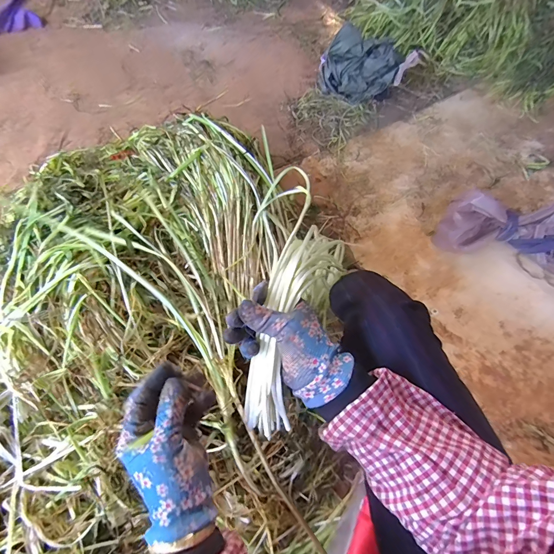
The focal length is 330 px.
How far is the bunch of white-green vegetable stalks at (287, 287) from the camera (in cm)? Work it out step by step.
Endpoints: (319, 231), (252, 428)
True size ≈ 22.8 cm
Size in pixels = √((319 − 252)² + (428 − 231)²) = 208 px
Depth = focal length × true size ÷ size in pixels = 330 × 22.8 ÷ 208 = 36.2 cm
